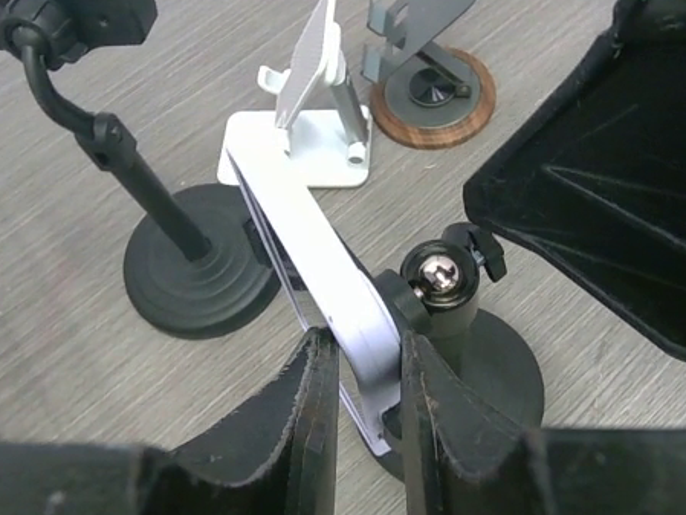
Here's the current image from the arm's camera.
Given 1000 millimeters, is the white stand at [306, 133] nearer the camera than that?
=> Yes.
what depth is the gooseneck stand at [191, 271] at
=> 39.6 centimeters.
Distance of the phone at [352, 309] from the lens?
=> 13.4 centimeters.
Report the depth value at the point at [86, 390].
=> 39.2 centimeters.
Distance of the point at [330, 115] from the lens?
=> 44.4 centimeters.
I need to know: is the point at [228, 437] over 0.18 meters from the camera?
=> No.
